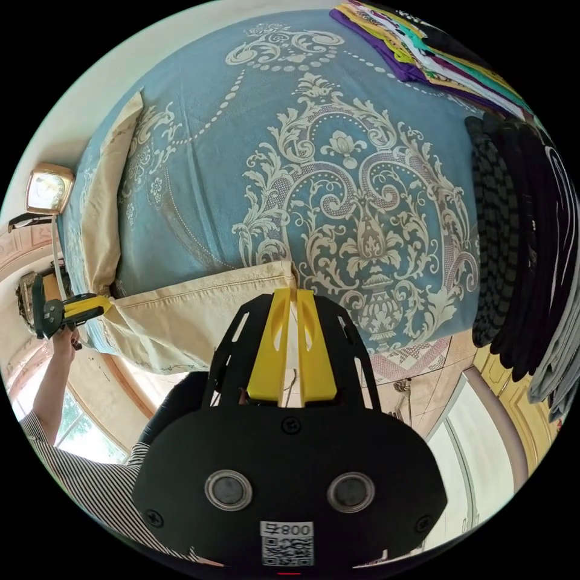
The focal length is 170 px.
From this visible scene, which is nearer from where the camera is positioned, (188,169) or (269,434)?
(269,434)

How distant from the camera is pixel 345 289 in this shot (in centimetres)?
21.9

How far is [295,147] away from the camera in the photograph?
167 mm

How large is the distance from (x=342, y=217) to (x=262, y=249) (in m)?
0.111

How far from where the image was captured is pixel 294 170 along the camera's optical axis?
179 mm

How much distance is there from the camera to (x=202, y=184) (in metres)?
0.200

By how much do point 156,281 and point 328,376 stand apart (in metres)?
0.361

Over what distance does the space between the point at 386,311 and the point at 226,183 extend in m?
0.288

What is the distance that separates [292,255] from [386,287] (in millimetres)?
134

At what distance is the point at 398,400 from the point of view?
3.147 ft

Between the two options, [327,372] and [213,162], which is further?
[213,162]

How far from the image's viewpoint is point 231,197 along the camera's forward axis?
7.96 inches

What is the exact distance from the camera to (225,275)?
22.7 cm

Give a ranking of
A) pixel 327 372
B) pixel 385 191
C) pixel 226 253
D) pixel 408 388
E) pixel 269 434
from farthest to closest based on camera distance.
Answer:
pixel 408 388, pixel 226 253, pixel 385 191, pixel 327 372, pixel 269 434

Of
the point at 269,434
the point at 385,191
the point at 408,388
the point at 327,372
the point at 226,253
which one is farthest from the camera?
the point at 408,388

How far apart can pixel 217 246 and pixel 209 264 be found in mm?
32

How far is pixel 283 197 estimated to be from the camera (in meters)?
0.194

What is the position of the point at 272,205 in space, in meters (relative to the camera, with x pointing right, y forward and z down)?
(-0.026, 0.199, -0.115)

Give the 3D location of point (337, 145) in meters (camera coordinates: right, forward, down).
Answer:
(0.056, 0.159, -0.189)

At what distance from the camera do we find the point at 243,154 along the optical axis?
0.584 ft

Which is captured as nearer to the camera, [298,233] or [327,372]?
[327,372]

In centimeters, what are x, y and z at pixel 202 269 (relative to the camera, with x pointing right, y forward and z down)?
(-14.5, 24.6, -4.1)

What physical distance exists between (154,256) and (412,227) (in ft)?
1.404
